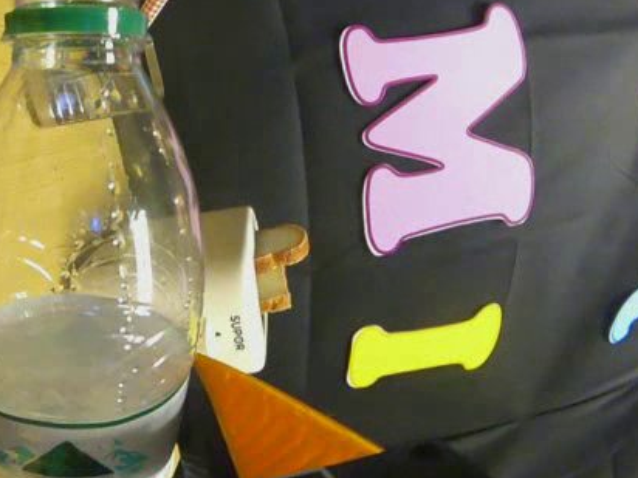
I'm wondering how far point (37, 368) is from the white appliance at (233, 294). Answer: 0.288 m
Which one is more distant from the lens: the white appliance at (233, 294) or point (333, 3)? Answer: Point (333, 3)
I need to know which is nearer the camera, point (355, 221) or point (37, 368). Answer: Point (37, 368)
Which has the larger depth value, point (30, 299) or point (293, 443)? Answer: Point (293, 443)
